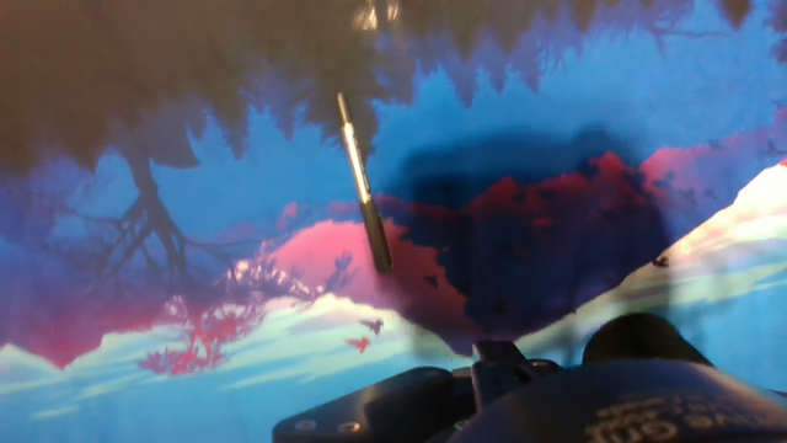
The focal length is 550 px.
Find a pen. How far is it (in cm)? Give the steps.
Pixel: (365, 185)
Edge pixels: (339, 92), (385, 271)
Apparent span = √((385 − 339)² + (271 − 92)²) = 185 px
Actual span ≈ 13.8 cm
Distance from the camera = focal length × actual span ÷ apparent span = 550 × 13.8 ÷ 185 = 41.0 cm
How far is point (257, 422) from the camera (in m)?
0.464
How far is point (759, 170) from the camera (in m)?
0.415
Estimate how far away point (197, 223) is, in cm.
41.7
